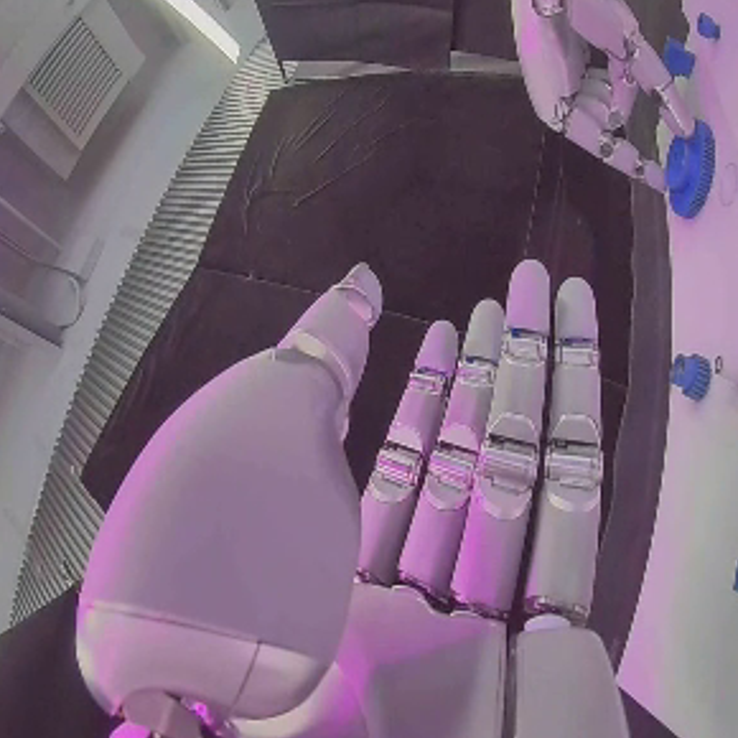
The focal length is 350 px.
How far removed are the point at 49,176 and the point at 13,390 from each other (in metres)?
1.003

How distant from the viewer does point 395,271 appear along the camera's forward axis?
88.3cm

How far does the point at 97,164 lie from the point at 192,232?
3.017 ft

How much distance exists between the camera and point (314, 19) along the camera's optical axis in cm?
108.5

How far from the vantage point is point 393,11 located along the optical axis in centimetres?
99.6

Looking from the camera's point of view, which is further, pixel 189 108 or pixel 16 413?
pixel 189 108

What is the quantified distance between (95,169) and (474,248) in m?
2.048

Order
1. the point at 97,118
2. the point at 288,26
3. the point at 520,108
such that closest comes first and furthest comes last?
the point at 520,108 → the point at 288,26 → the point at 97,118

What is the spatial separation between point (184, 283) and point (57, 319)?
943 millimetres

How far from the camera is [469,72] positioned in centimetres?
101.7

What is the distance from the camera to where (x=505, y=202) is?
0.818 metres

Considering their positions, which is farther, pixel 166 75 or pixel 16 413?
pixel 166 75

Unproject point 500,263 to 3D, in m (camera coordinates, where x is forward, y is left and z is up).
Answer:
(0.782, -0.312, 0.199)

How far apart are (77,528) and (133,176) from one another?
152.2cm

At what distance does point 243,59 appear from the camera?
1.803 m

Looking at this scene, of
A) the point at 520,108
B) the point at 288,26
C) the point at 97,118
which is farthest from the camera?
the point at 97,118

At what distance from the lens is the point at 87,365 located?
1362mm

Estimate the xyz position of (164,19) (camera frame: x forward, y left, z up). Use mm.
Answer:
(1581, 1273, 1884)

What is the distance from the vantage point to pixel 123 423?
1021mm

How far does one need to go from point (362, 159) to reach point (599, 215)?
0.692 metres

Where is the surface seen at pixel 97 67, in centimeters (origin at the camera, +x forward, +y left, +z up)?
(133.2, 152.5, 145.5)

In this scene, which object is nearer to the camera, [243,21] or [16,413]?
[16,413]

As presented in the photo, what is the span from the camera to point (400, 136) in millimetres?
1004
